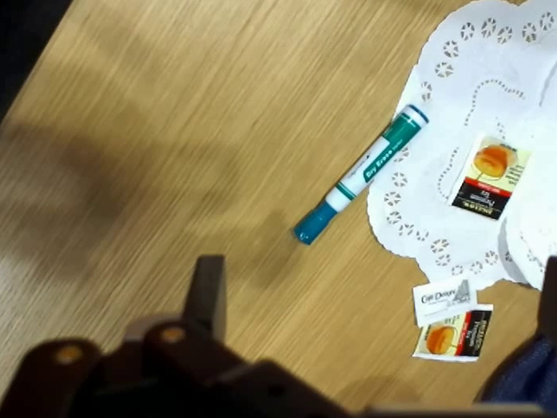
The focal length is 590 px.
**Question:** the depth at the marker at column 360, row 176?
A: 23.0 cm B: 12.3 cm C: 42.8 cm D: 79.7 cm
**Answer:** C: 42.8 cm

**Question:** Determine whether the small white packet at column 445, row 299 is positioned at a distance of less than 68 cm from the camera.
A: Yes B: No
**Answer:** A: Yes

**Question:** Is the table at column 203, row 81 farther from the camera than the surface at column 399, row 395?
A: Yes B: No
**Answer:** B: No

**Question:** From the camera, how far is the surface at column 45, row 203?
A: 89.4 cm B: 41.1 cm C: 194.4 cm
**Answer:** B: 41.1 cm

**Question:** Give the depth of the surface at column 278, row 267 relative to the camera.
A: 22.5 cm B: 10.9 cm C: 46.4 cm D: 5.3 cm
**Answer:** C: 46.4 cm

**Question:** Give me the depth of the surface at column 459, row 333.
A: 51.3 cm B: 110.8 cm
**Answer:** A: 51.3 cm

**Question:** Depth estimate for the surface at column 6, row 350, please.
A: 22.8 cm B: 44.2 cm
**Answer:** B: 44.2 cm

